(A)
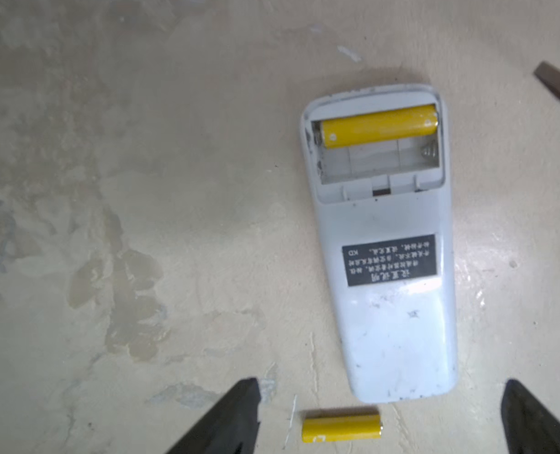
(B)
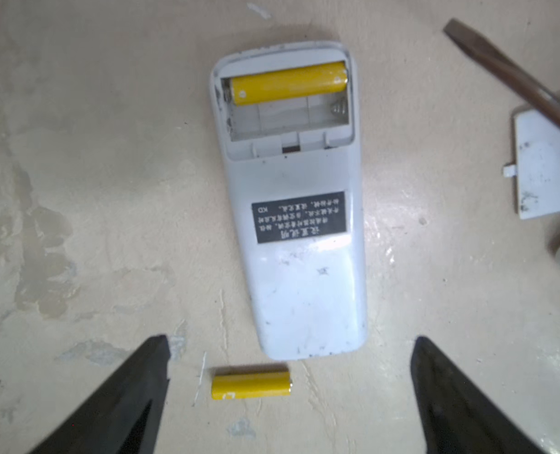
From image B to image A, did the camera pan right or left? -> Left
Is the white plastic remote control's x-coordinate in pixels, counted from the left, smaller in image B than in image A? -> Yes
